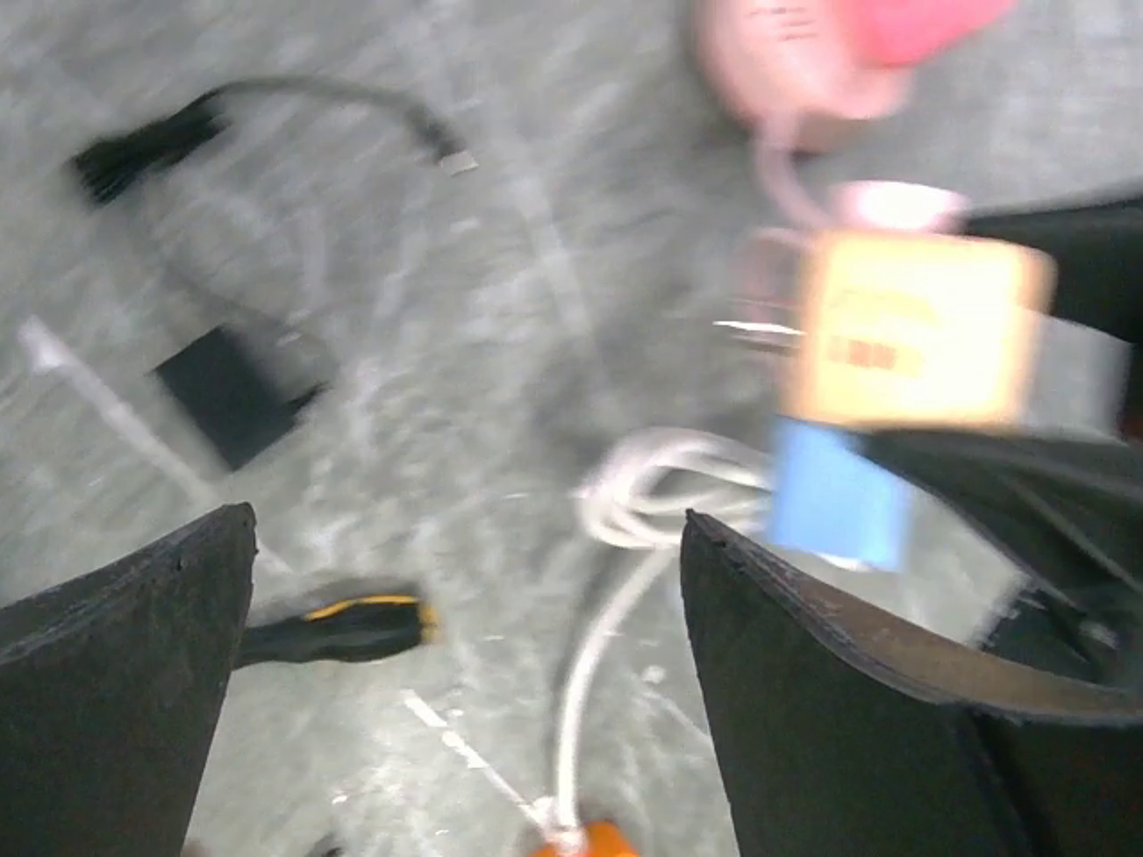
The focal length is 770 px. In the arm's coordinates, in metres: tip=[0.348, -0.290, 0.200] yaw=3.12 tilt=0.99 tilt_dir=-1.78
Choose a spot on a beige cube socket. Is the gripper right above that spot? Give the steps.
Beige cube socket: at (924, 304)
Going straight down, the gripper lands at: (360, 502)
Gap right in the picture: about 0.133 m
Gap up in the picture: about 0.059 m
Picture right, in the arm's axes = (cos(yaw), sin(yaw)) = (cos(3.12), sin(3.12)) = (-1.000, 0.022)
Picture up, in the arm's axes = (-sin(yaw), cos(yaw)) = (-0.022, -1.000)
Move = gap right * picture right + gap up * picture up = 0.133 * (-1.000, 0.022) + 0.059 * (-0.022, -1.000) = (-0.134, -0.056) m
Target = tip + move = (0.348, -0.290) + (-0.134, -0.056) = (0.214, -0.346) m
Length of the move = sqrt((-0.134)^2 + (-0.056)^2) = 0.145 m
Lined up (within 0.02 m)? 0.145 >= 0.02, so no
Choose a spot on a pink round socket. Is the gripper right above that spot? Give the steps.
Pink round socket: at (897, 206)
Going straight down, the gripper lands at: (360, 502)
Gap right in the picture: about 0.135 m
Gap up in the picture: about 0.090 m
Picture right, in the arm's axes = (cos(yaw), sin(yaw)) = (cos(3.12), sin(3.12)) = (-1.000, 0.022)
Picture up, in the arm's axes = (-sin(yaw), cos(yaw)) = (-0.022, -1.000)
Move = gap right * picture right + gap up * picture up = 0.135 * (-1.000, 0.022) + 0.090 * (-0.022, -1.000) = (-0.137, -0.087) m
Target = tip + move = (0.348, -0.290) + (-0.137, -0.087) = (0.211, -0.377) m
Length of the move = sqrt((-0.137)^2 + (-0.087)^2) = 0.162 m
Lined up (within 0.02 m)? 0.162 >= 0.02, so no
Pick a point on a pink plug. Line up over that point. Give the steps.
Pink plug: at (886, 40)
Going straight down, the gripper lands at: (360, 502)
Gap right in the picture: about 0.223 m
Gap up in the picture: about 0.212 m
Picture right, in the arm's axes = (cos(yaw), sin(yaw)) = (cos(3.12), sin(3.12)) = (-1.000, 0.022)
Picture up, in the arm's axes = (-sin(yaw), cos(yaw)) = (-0.022, -1.000)
Move = gap right * picture right + gap up * picture up = 0.223 * (-1.000, 0.022) + 0.212 * (-0.022, -1.000) = (-0.228, -0.207) m
Target = tip + move = (0.348, -0.290) + (-0.228, -0.207) = (0.120, -0.497) m
Length of the move = sqrt((-0.228)^2 + (-0.207)^2) = 0.308 m
Lined up already (within 0.02 m)? 0.308 >= 0.02, so no
